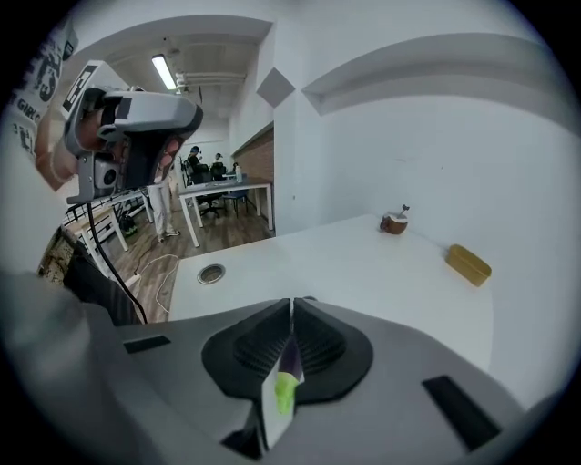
How far is the surface at (372, 205) located from the surface at (396, 264)? Round it.
I get 43 cm.
Given the surface at (290, 192) and the surface at (372, 205), return the one farther from the camera.
Looks like the surface at (290, 192).
Give the depth of the surface at (198, 122) relative to the camera. Round it.
It's 9 cm away.
